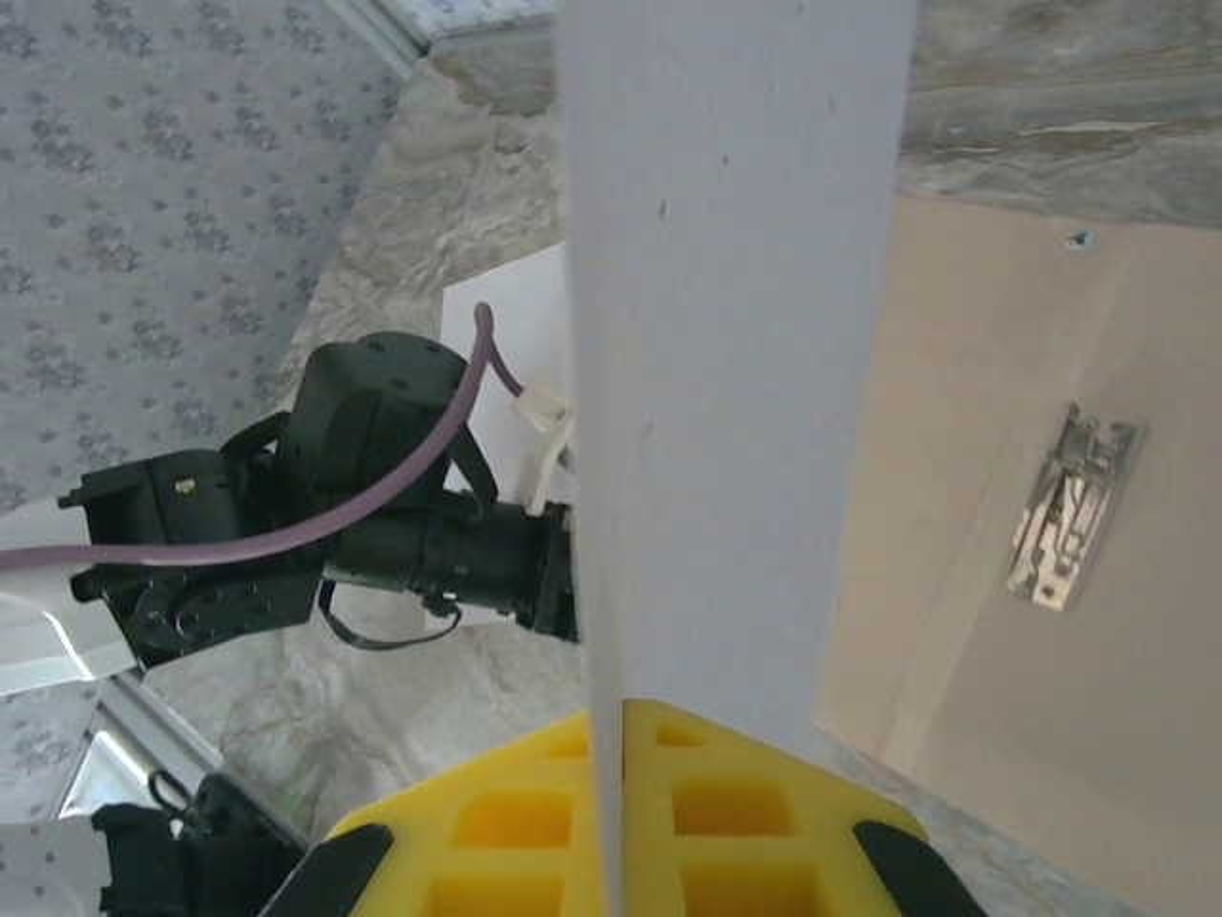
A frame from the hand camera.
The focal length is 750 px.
Input: Sanity check: how long is the metal clip at (1060, 505) really? Report lengths in cm. No need to be exact.
Output: 10 centimetres.
Input: What's the depth of the metal clip at (1060, 505) in this frame? Report lengths in cm. No need to be exact.
Output: 37 centimetres.
